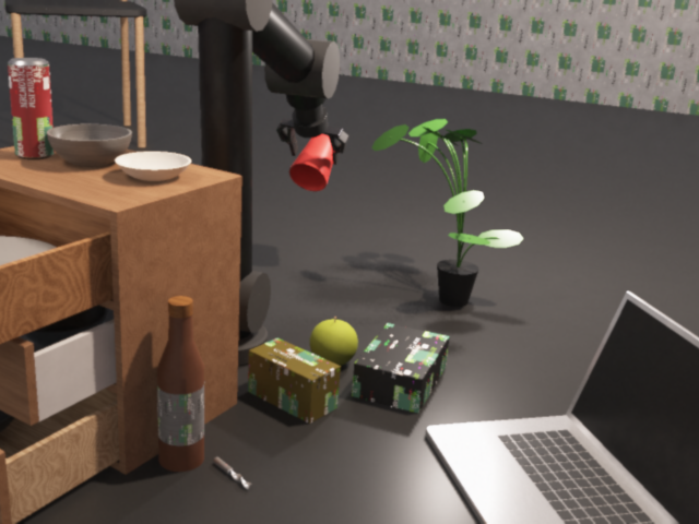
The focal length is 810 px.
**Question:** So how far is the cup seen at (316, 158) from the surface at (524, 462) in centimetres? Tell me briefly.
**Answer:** Looks like 78.1 centimeters.

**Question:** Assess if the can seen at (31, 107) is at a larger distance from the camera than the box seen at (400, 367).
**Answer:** no

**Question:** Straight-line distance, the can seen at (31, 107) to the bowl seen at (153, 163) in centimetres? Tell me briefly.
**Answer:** Around 18.1 centimeters, point to point.

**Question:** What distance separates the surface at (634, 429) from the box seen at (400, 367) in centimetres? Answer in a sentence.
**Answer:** That's roughly 34.0 centimeters.

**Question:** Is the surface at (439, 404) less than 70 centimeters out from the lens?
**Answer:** no

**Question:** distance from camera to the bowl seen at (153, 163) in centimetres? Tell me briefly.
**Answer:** Looks like 109.2 centimeters.

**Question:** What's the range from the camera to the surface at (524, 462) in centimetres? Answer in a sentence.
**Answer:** It's about 110.5 centimeters away.

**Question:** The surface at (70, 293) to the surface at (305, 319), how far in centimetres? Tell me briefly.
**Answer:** Somewhere around 66.5 centimeters.

